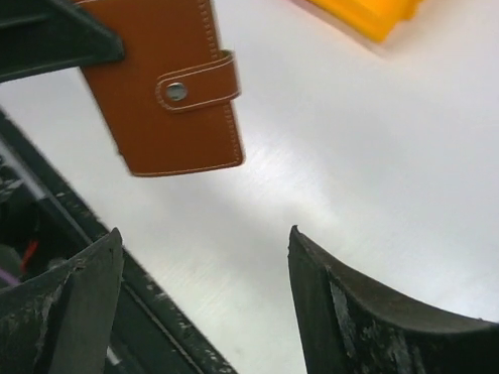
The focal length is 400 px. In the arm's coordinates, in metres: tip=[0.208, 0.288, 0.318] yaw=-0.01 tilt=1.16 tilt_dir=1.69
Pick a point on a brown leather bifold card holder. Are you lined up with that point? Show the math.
Brown leather bifold card holder: at (164, 98)
Spot straight below the gripper: (294, 278)
Error right in the image ~ -0.031 m
Error up in the image ~ 0.080 m
Image right, in the arm's axes = (cos(yaw), sin(yaw)) = (cos(-0.01), sin(-0.01)) = (1.000, -0.010)
Image up, in the arm's axes = (-sin(yaw), cos(yaw)) = (0.010, 1.000)
Move = error right * image right + error up * image up = -0.031 * (1.000, -0.010) + 0.080 * (0.010, 1.000) = (-0.030, 0.080) m
Target = tip + move = (0.208, 0.288) + (-0.030, 0.080) = (0.178, 0.368) m
Distance to move = sqrt((-0.030)**2 + 0.080**2) = 0.085 m
Lined up (within 0.02 m)? 0.085 >= 0.02, so no
